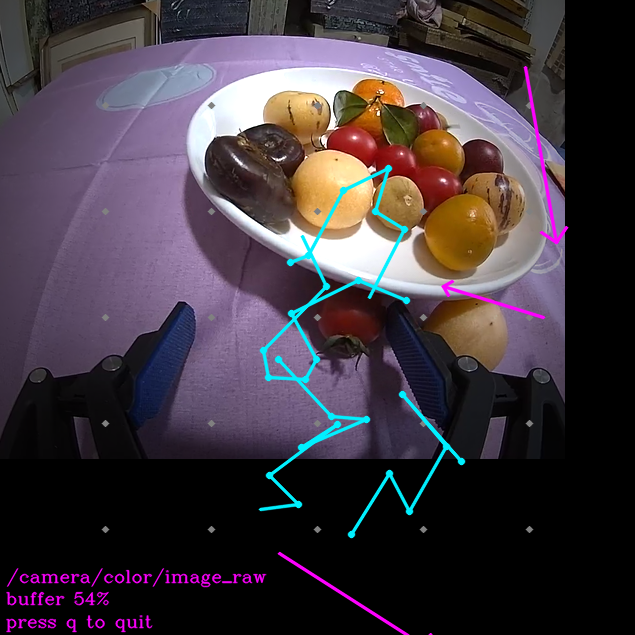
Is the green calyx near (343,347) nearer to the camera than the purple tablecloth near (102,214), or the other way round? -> The green calyx.
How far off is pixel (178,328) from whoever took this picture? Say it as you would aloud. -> Ten centimetres.
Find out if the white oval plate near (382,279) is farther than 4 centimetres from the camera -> Yes.
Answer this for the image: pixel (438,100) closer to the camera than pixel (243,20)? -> Yes.
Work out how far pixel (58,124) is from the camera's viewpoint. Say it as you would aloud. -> Twenty-six centimetres.
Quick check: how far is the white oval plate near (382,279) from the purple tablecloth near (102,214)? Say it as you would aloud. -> Eighteen centimetres.
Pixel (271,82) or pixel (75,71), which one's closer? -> Pixel (271,82).
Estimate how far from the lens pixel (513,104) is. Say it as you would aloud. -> One hundred twenty centimetres.
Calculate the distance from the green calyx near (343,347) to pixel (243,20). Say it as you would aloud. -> One hundred thirty-three centimetres.
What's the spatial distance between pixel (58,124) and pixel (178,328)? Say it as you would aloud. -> Thirty-four centimetres.
